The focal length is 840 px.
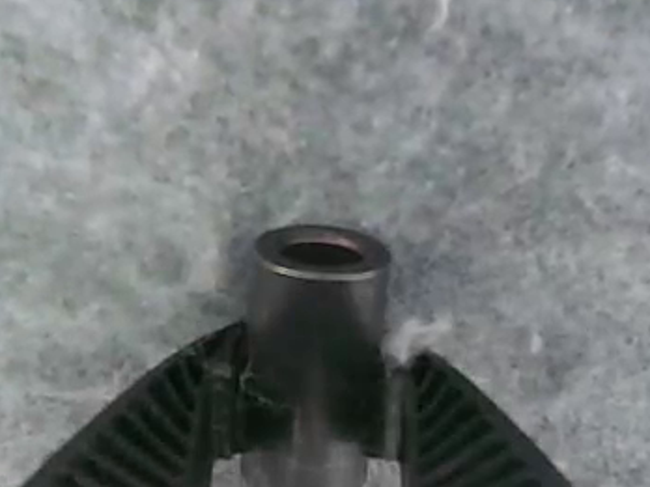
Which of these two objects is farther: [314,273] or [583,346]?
[583,346]

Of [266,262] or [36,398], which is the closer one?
[266,262]

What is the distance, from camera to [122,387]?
0.13 metres

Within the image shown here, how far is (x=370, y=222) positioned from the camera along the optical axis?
4.78 inches

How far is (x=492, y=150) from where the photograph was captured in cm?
11.7

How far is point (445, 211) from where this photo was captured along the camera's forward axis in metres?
0.12

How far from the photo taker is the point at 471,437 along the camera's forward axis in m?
0.10

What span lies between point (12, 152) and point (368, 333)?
56 millimetres

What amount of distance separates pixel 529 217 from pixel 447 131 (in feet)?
0.06

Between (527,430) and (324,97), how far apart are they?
63 millimetres

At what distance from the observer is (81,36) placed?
0.11 m

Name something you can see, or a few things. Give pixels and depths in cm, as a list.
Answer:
- sleeve (320, 284): 10.4 cm

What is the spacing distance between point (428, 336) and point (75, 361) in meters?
0.05

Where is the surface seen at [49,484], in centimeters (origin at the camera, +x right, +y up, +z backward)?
(-2.9, -2.6, -9.3)

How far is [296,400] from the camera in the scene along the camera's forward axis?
0.361 ft

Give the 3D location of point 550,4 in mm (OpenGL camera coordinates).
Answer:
(30, 32, -110)

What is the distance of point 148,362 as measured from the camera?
13.1 centimetres

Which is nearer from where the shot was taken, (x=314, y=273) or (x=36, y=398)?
(x=314, y=273)
